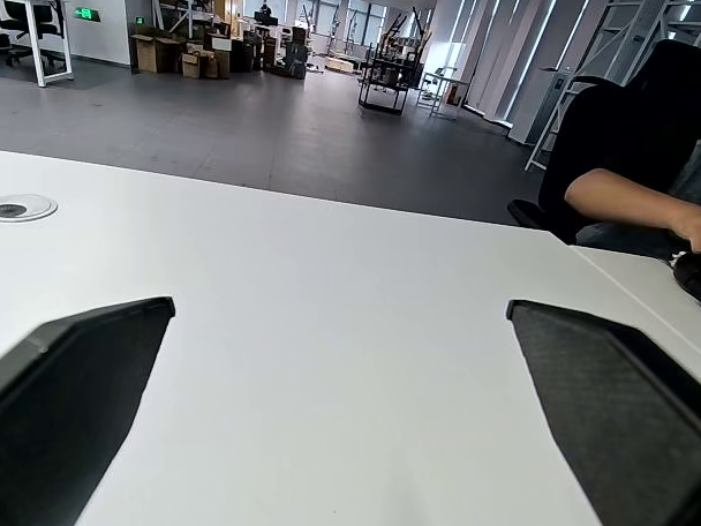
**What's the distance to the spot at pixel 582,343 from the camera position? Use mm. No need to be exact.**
70

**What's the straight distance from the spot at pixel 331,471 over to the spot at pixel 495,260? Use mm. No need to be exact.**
377

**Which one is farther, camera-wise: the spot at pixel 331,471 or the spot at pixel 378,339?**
spot at pixel 378,339

